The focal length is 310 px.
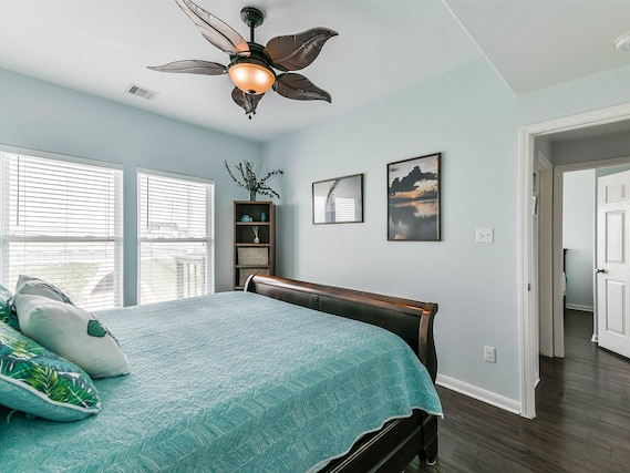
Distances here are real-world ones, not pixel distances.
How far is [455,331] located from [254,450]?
2159 mm

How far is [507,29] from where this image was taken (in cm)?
159

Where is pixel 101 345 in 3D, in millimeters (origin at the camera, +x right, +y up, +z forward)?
(-809, -411, 1170)

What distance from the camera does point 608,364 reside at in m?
3.02

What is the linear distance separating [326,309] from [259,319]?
55 cm

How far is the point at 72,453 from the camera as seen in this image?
781 millimetres

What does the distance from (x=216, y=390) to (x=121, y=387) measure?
0.36m

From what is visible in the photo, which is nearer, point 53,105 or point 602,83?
point 602,83

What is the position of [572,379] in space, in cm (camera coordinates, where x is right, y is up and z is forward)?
(233, -129, 274)

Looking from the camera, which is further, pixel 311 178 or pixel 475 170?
pixel 311 178

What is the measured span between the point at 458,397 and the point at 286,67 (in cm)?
279

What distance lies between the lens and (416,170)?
2.82m

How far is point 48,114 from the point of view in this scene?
9.37ft

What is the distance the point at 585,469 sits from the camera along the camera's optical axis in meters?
1.68

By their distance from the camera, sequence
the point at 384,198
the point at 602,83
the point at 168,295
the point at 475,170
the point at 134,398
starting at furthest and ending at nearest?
1. the point at 168,295
2. the point at 384,198
3. the point at 475,170
4. the point at 602,83
5. the point at 134,398

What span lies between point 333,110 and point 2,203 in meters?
3.19

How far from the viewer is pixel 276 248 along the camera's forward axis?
4.42 metres

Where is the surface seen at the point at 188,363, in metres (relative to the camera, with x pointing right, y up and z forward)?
(-0.53, -0.54, 1.31)

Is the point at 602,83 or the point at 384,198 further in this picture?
the point at 384,198

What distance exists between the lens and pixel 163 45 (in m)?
2.28

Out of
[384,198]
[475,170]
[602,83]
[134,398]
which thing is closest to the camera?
[134,398]

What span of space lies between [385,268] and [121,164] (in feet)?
9.78

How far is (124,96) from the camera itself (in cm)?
312
